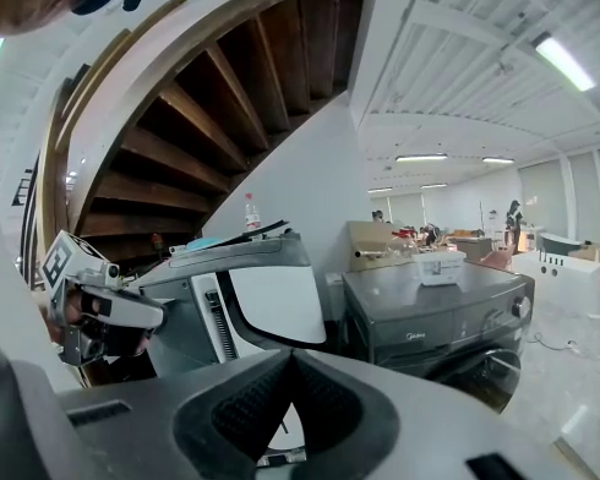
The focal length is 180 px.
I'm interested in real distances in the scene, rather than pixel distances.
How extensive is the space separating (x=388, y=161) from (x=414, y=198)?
5.932ft

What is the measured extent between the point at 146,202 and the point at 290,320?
1.15 metres

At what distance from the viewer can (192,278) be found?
1.553ft

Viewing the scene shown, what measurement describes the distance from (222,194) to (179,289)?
58.81 inches

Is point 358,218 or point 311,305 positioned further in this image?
point 358,218

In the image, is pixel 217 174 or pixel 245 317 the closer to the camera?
pixel 245 317

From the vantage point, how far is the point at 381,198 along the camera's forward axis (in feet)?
16.52

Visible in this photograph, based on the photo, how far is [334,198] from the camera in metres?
1.81

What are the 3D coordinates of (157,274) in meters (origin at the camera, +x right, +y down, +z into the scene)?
(-0.449, 0.100, 0.487)

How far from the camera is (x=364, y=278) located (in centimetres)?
73.3

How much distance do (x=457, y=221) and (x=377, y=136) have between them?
385.7cm

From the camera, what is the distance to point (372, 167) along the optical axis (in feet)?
13.63

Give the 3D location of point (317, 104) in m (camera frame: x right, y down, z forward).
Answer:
(0.181, -1.377, 1.688)

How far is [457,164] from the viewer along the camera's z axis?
3.95 meters

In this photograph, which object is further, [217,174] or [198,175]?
[217,174]

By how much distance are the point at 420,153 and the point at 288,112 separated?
11.521 ft

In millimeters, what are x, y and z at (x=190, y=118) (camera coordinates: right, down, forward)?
(-563, -654, 809)

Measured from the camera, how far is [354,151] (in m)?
1.79

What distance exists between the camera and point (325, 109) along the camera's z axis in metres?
1.74

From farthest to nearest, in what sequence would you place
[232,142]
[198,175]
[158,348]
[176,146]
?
1. [232,142]
2. [198,175]
3. [176,146]
4. [158,348]

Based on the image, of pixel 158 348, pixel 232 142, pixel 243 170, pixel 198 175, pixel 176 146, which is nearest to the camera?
pixel 158 348

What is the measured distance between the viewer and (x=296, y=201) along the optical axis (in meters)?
1.80

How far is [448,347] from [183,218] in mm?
2029
